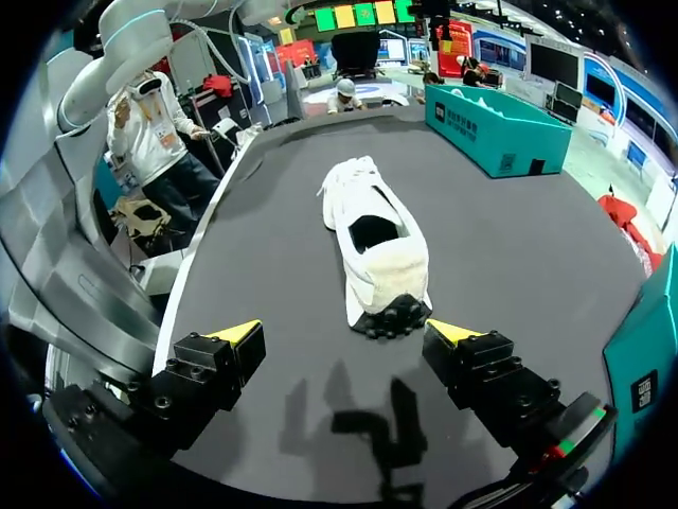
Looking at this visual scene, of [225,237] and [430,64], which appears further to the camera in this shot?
[430,64]

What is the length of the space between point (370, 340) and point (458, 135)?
20.53 inches

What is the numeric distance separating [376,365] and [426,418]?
0.08m

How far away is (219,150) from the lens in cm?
163.9

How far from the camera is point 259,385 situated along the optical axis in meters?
0.20

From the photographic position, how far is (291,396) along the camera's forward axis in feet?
0.63

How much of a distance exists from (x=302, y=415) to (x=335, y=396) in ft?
0.13

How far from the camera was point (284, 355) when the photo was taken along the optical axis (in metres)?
0.22

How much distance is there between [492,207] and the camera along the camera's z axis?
32.9 centimetres

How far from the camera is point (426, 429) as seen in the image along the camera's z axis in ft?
0.48

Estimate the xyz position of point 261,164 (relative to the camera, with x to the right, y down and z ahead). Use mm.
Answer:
(-226, -225, 578)

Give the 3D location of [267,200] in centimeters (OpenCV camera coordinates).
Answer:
(-15.2, -9.0, 44.0)

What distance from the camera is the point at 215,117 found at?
159.7 centimetres

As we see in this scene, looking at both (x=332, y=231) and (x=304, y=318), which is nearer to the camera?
(x=304, y=318)

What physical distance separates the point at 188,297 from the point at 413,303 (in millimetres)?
340

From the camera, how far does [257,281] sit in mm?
302

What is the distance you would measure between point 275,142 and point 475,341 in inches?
30.69

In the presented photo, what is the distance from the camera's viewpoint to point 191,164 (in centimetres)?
100.4

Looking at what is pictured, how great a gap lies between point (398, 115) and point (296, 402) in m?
0.88

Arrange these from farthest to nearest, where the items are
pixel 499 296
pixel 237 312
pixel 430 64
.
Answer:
pixel 430 64
pixel 237 312
pixel 499 296

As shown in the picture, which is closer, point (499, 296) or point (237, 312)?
point (499, 296)

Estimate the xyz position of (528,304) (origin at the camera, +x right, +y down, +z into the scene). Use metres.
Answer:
(0.237, 0.076, 0.204)

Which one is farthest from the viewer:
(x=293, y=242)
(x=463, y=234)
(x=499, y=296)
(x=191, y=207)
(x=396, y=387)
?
(x=191, y=207)
